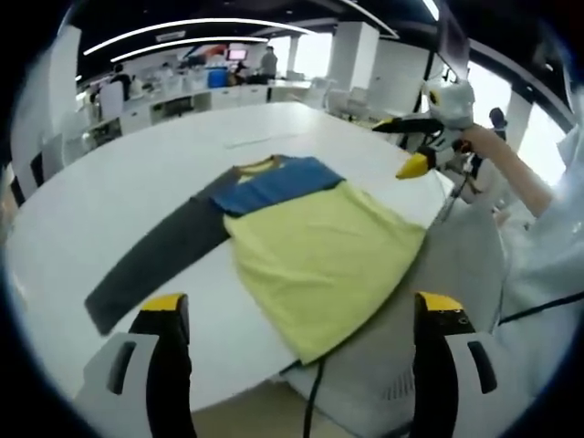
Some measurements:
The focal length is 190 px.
camera to the spot at pixel (345,97) distance pls
(Unit: cm)
Answer:
The depth is 318.2 centimeters.
the depth at the spot at pixel (339,140)? (Unit: cm)
Answer:
It's 73.4 centimeters away.
What's the z-distance of the spot at pixel (241,113) from the camera? (Unit: cm)
Answer:
Estimated at 90.0 centimeters.
Find which of the spot at pixel (438,241) and the spot at pixel (208,349) lies farther from the camera.
Answer:
The spot at pixel (438,241) sits farther back.
I'd like the distance from the camera to the spot at pixel (395,221). (Unit: cm)
Answer:
39.3 centimeters or so.
Depth estimate for the spot at pixel (305,284), please. (Unit: cm)
Answer:
26.6 centimeters from the camera.
Roughly how far is the spot at pixel (438,241) from the spot at pixel (241,113) in the actual scene? (Unit: cm)
Answer:
Roughly 102.5 centimeters in a straight line.
